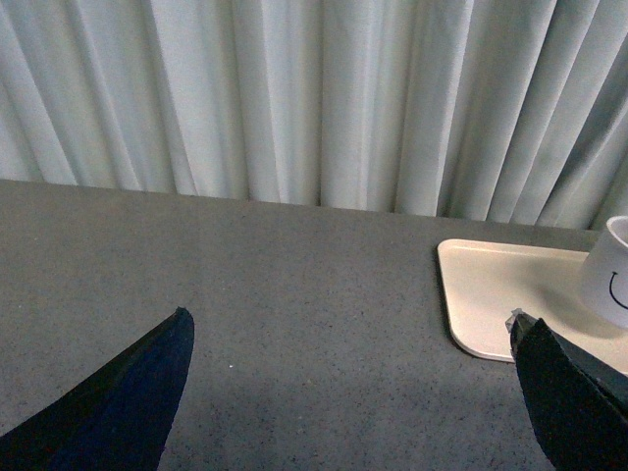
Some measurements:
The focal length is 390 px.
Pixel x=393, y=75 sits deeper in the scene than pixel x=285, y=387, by 8.3 in.
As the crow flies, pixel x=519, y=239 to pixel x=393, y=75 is 12.6 in.
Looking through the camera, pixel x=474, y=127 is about 23.5 in away.
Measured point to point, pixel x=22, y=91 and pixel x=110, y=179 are 7.5 in apart.
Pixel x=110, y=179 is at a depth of 29.5 in.
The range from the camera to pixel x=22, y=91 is 25.1 in.
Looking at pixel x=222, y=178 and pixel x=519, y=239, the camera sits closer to pixel x=519, y=239.
